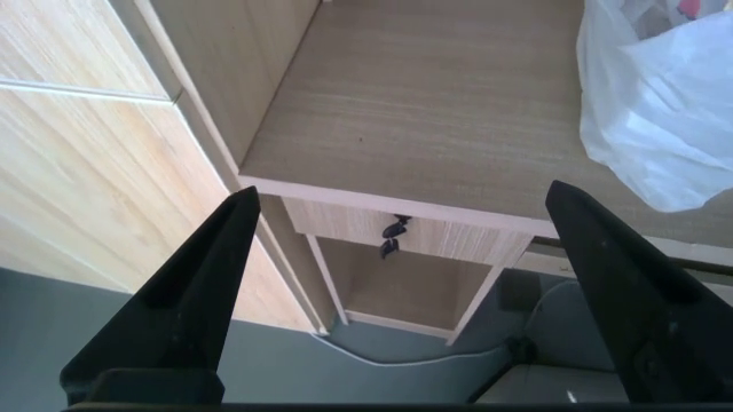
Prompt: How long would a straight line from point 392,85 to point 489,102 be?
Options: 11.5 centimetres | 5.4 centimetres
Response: 11.5 centimetres

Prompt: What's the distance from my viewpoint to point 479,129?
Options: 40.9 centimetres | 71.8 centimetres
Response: 40.9 centimetres

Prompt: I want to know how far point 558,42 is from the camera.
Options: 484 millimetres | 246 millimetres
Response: 484 millimetres

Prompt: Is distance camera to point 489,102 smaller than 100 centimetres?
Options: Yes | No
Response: Yes

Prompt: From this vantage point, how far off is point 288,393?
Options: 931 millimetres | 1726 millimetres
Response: 931 millimetres

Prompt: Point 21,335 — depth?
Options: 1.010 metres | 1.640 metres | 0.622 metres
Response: 1.010 metres

